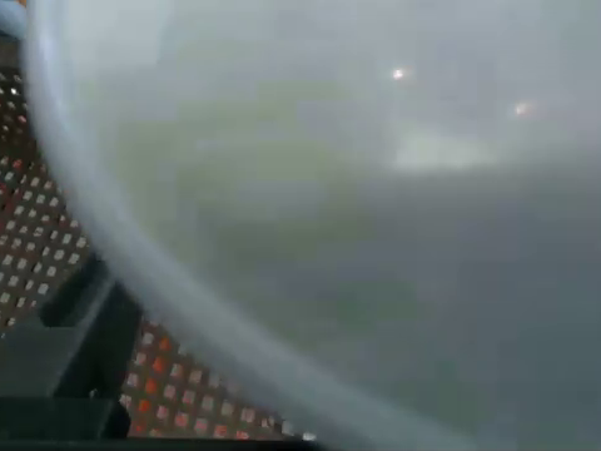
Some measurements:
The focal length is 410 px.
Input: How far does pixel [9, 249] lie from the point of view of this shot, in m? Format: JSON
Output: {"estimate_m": 0.279}
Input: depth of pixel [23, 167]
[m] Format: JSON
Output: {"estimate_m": 0.298}
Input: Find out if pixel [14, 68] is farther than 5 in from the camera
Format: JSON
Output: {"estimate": true}
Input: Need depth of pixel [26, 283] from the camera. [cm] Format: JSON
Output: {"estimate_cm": 27.0}
